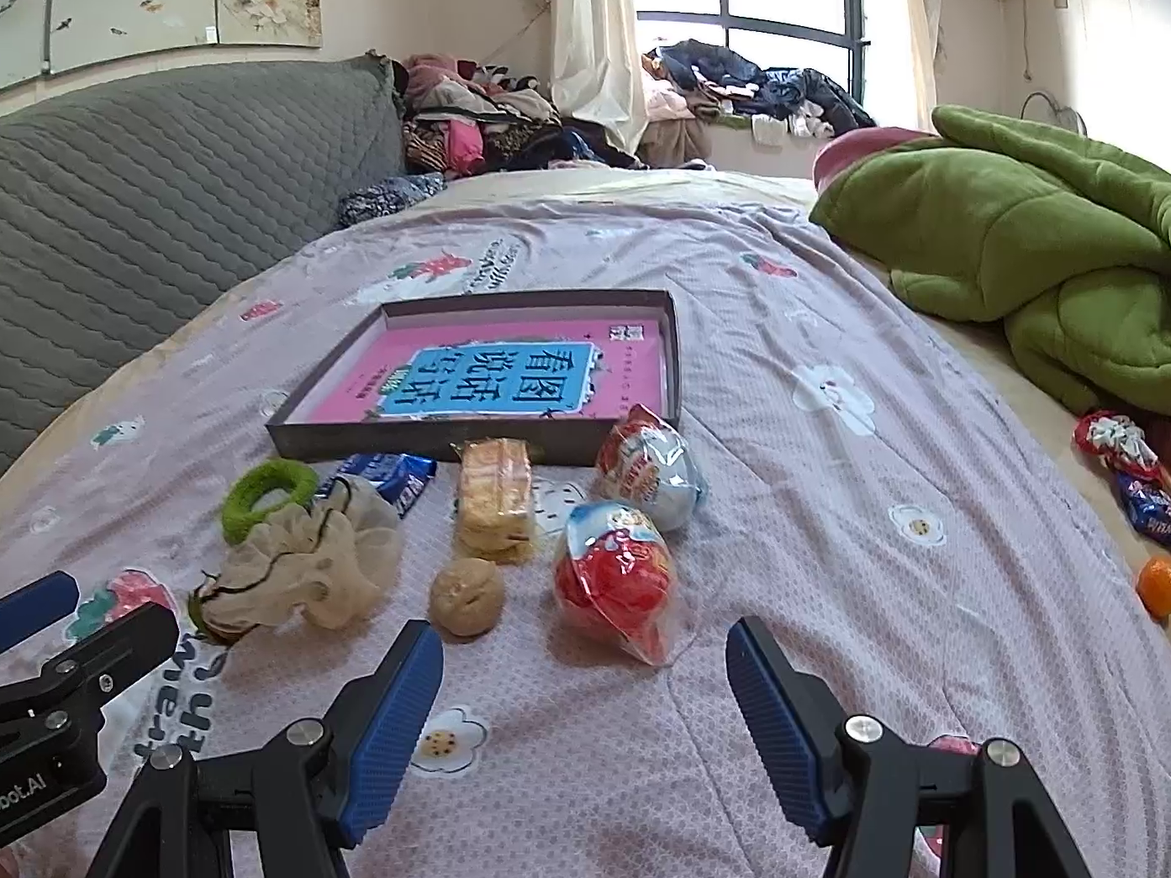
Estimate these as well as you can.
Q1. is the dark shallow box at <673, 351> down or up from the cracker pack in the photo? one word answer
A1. up

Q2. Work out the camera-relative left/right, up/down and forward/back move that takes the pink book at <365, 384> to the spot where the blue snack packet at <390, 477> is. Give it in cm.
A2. right by 8.2 cm, down by 8.6 cm, back by 13.6 cm

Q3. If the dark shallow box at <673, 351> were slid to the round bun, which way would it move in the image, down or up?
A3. down

